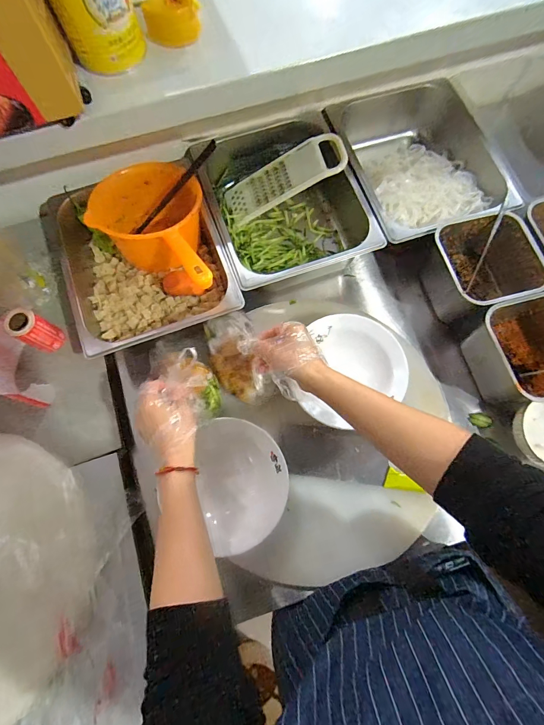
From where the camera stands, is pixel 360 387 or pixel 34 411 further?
pixel 34 411

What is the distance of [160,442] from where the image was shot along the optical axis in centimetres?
42.1

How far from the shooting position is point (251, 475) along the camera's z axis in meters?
0.54

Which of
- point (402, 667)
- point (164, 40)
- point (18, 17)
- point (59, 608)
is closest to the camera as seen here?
point (402, 667)

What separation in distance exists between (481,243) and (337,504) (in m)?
0.53

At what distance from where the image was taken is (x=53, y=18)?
0.44m

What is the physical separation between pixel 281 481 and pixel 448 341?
0.40m

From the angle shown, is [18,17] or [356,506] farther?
[356,506]

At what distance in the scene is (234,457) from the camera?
0.56 m

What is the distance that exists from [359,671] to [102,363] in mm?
538

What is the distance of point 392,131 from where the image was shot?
77.3 cm

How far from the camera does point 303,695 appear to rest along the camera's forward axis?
0.27m

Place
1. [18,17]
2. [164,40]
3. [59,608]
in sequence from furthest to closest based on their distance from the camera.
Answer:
[164,40] > [59,608] > [18,17]

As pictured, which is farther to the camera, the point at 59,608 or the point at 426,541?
the point at 426,541

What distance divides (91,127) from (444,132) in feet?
2.25

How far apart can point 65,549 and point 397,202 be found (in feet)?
2.52

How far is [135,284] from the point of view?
616 millimetres

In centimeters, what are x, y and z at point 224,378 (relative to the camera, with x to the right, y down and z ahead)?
(-8.0, 2.7, 57.7)

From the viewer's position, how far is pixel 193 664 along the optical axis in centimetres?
31.3

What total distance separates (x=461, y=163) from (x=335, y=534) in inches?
29.90

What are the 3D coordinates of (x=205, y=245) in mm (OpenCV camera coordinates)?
(-127, -223, 657)

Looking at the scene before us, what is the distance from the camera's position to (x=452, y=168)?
0.70 m

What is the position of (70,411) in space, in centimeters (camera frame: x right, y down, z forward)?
(-33.7, 8.2, 57.5)
